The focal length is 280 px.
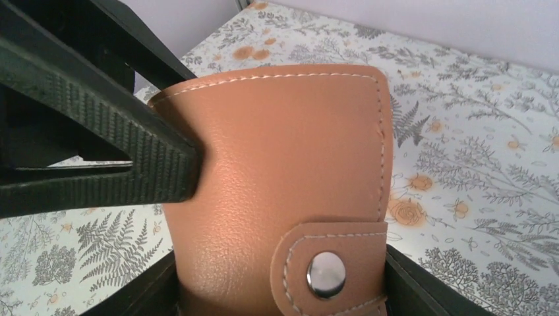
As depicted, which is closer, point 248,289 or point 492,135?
point 248,289

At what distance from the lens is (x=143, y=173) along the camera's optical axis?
0.069 m

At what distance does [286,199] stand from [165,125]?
0.034m

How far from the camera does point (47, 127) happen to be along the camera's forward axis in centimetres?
10.6

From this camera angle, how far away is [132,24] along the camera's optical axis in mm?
104

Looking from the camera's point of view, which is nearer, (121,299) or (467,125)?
(121,299)

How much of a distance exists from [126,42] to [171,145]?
5.8 cm

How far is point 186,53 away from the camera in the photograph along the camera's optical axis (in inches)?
22.80

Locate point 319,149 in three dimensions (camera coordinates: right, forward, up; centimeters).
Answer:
(1.0, 7.0, 0.3)

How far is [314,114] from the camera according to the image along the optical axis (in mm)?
70

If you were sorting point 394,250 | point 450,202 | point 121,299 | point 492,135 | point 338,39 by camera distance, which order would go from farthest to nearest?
point 338,39
point 492,135
point 450,202
point 394,250
point 121,299

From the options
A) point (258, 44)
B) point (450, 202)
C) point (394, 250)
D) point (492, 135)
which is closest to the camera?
point (394, 250)

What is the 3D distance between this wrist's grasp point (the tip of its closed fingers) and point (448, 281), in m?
0.226

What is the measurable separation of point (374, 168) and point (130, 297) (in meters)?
0.065

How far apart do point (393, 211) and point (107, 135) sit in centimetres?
28.6

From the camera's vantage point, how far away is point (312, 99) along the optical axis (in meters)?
0.071

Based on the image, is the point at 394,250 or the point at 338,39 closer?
the point at 394,250

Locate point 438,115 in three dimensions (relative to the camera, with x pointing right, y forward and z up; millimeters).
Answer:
(194, 347, 56)

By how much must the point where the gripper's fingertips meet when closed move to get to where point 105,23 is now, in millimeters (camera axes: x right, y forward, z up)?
(-64, 3, 82)

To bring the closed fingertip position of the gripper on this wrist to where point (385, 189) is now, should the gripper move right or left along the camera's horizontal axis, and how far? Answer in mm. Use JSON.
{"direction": "right", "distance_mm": 26}

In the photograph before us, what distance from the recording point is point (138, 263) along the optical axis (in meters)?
0.338

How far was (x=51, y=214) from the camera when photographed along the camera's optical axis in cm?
41.9

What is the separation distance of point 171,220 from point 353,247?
0.049 meters

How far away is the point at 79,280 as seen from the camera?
1.133 feet

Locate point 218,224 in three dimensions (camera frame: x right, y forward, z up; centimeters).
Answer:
(-1.5, 7.0, -1.6)

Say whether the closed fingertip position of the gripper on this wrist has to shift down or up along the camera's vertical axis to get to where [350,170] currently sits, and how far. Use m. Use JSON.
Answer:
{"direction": "up", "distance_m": 0.031}
